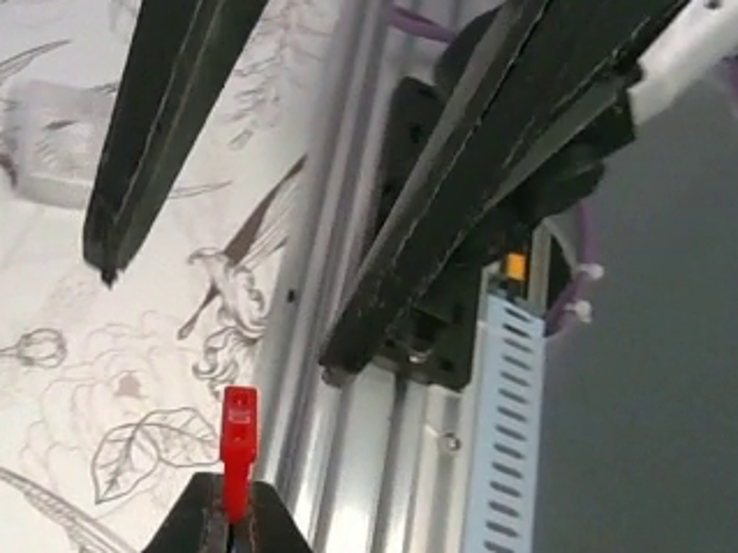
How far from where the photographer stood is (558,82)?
11.6 cm

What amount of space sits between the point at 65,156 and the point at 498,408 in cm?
25.8

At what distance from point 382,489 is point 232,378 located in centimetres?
9.0

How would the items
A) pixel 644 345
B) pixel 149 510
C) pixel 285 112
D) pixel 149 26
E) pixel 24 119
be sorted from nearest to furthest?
pixel 149 26, pixel 149 510, pixel 24 119, pixel 285 112, pixel 644 345

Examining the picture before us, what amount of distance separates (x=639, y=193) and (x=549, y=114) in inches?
21.42

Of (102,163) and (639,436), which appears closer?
(102,163)

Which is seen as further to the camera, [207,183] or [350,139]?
[350,139]

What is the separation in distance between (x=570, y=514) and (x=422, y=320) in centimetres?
12.8

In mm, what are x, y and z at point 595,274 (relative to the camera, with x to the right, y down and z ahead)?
(132, 0, 561)

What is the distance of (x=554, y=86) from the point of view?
11.6cm

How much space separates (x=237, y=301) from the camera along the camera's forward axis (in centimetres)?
44.8

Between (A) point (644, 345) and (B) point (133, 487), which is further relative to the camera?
(A) point (644, 345)

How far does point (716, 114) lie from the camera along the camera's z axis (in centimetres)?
72.7

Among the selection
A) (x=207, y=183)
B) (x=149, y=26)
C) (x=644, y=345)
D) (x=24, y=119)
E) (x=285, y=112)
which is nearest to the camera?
(x=149, y=26)

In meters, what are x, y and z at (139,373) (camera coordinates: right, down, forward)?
(-0.105, 0.044, 0.403)

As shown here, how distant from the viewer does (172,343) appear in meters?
0.419

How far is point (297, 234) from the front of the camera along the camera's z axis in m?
0.487

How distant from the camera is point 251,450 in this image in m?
0.123

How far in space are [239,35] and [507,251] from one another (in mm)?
374

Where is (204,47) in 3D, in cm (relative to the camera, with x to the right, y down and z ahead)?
(-2.1, -2.9, 11.9)

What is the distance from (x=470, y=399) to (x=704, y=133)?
1.100 ft

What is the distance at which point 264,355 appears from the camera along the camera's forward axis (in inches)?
17.36

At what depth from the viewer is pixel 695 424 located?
1.831ft
